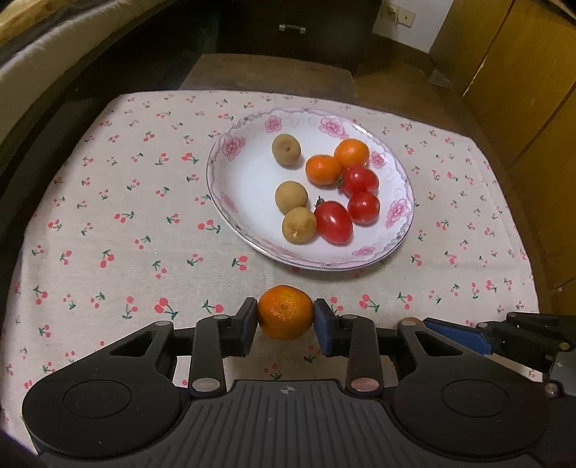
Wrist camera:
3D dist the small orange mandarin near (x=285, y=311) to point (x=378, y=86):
41.9 inches.
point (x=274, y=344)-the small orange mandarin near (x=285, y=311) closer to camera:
The small orange mandarin near (x=285, y=311).
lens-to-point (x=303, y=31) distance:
28.5 inches.
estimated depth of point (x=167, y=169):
9.5 inches.
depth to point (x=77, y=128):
9.2 inches.
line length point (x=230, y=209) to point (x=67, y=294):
6.2 inches.
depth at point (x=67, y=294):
6.5 inches.
